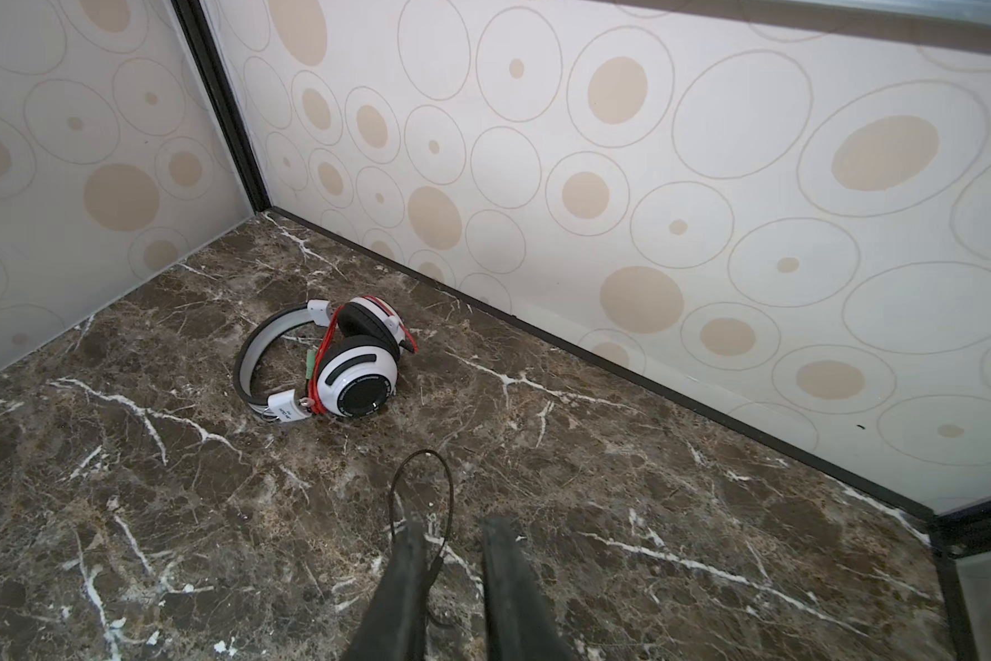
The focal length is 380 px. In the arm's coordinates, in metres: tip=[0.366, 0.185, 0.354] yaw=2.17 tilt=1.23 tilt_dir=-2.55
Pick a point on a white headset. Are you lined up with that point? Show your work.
White headset: pixel (358, 369)
Where the gripper would land if it went straight down: (438, 658)
Gap right in the picture ~ -0.099 m
Gap up in the picture ~ 0.233 m
Picture right, in the arm's axes = (cos(yaw), sin(yaw)) = (cos(2.17), sin(2.17)) = (-0.564, 0.826)
Picture up, in the arm's axes = (-sin(yaw), cos(yaw)) = (-0.826, -0.564)
Move = gap right * picture right + gap up * picture up = -0.099 * (-0.564, 0.826) + 0.233 * (-0.826, -0.564) = (-0.137, -0.213) m
Goal = tip + move = (0.366, 0.185) + (-0.137, -0.213) = (0.229, -0.028) m
Length of the move = sqrt((-0.137)**2 + (-0.213)**2) = 0.253 m
Lined up (within 0.02 m)? 0.253 >= 0.02, so no
